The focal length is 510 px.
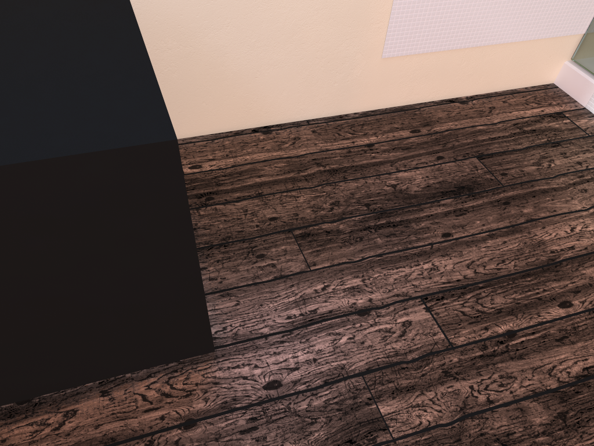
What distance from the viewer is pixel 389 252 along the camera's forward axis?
1800mm

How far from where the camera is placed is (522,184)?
2089 mm

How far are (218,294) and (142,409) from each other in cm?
42

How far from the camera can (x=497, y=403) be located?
144cm

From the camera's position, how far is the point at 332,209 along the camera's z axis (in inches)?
76.2

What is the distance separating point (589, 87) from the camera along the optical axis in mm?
2480

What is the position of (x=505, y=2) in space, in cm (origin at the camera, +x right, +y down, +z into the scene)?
(89, -103, 220)

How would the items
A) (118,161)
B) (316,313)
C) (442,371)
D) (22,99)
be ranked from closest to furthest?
(118,161) < (22,99) < (442,371) < (316,313)

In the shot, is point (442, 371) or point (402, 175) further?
point (402, 175)

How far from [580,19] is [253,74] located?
1.57 metres

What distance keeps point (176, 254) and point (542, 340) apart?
1.16m

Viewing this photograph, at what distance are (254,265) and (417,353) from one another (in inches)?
23.5

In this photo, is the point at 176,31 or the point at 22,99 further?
the point at 176,31

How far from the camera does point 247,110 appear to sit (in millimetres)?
2196

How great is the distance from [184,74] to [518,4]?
1464 mm

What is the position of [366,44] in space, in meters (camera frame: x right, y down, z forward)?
(0.29, -0.83, 2.14)

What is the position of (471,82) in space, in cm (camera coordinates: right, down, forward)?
(85, -78, 249)

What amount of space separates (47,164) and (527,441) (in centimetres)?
133

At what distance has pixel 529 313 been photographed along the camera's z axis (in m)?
1.65

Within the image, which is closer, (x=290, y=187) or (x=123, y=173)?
(x=123, y=173)

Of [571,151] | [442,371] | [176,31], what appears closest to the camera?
[442,371]

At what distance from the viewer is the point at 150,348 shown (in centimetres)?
137

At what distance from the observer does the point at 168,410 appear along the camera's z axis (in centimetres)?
139
